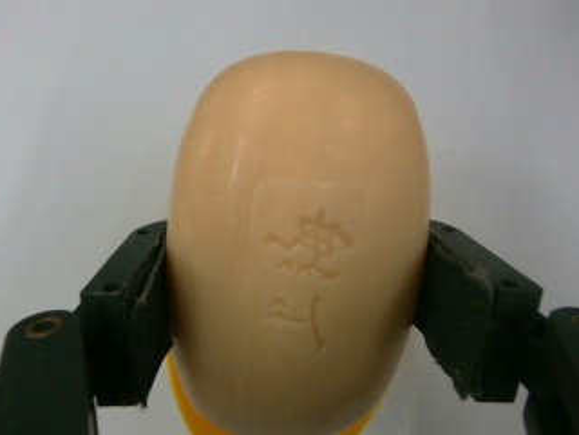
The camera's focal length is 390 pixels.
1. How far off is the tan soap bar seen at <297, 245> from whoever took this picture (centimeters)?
Its depth is about 7 cm.
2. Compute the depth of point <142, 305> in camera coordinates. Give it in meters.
Its depth is about 0.07 m.
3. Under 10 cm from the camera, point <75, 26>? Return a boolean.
False
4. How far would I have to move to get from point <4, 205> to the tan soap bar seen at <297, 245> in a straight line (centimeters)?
19 cm
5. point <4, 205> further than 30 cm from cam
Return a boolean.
False
